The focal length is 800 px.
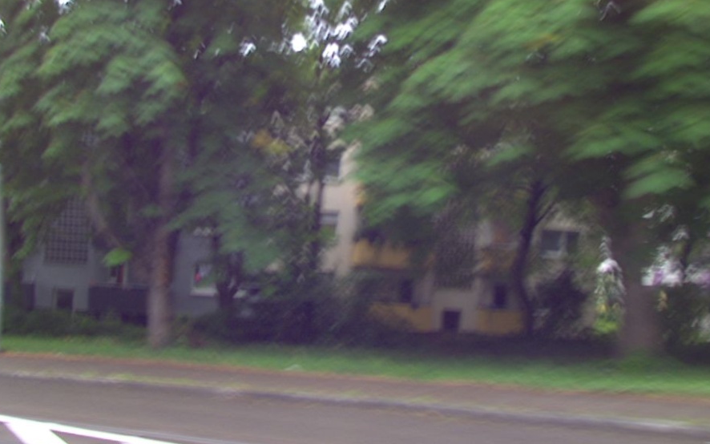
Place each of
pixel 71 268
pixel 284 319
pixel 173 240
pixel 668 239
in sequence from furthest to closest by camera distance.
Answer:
pixel 71 268
pixel 284 319
pixel 173 240
pixel 668 239

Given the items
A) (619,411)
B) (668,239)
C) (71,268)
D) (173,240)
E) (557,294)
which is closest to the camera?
(619,411)

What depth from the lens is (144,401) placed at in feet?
42.5

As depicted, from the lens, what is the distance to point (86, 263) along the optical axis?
118 ft

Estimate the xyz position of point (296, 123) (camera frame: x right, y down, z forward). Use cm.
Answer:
(-177, -286, 2417)

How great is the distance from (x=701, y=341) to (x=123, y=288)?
2473cm

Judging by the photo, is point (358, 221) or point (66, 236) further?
point (358, 221)

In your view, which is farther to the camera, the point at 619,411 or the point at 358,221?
the point at 358,221

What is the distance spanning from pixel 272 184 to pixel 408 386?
7132 millimetres

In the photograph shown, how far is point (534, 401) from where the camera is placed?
40.6 ft

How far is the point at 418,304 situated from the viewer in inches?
1511

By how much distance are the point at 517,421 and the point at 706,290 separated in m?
18.3

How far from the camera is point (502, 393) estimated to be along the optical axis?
1310 centimetres

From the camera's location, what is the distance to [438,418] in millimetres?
11551

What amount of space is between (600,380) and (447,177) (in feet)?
14.7

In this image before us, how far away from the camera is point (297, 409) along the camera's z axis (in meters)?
12.5

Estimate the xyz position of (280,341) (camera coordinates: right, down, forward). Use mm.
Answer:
(-2523, 3873, 26452)

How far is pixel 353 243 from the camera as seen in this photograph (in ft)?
123

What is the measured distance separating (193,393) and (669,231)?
10492 millimetres

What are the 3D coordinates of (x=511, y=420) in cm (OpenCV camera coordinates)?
(218, 270, 1119)

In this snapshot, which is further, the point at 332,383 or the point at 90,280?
the point at 90,280

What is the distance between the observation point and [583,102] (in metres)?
13.0

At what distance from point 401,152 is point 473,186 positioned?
14.1ft
